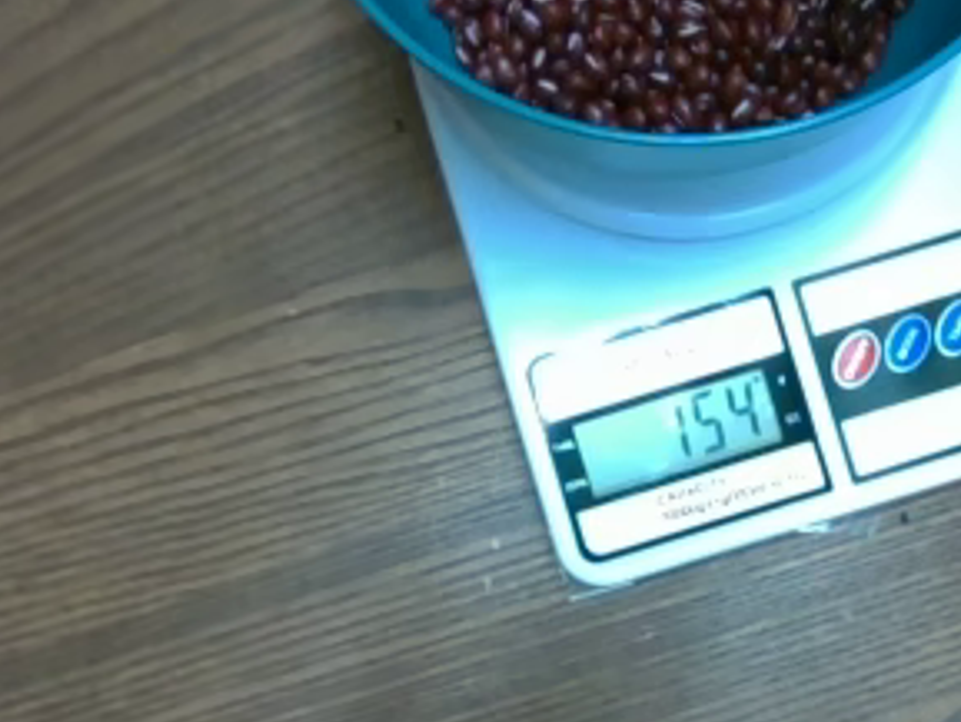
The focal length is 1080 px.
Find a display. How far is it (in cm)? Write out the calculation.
Pixel: (703, 424)
Opposite edges: (586, 462), (770, 403)
Size in pixels = √((770 - 586)² + (462 - 403)²) = 193 px
Actual size ≈ 5.1 cm
Distance = focal length · actual size / size in pixels = 1080 · 5.1 / 193 = 28.5 cm
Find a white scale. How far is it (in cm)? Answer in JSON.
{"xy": [796, 344], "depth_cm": 28.5}
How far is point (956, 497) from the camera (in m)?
0.297
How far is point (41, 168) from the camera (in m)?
0.313
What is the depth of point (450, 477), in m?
0.299
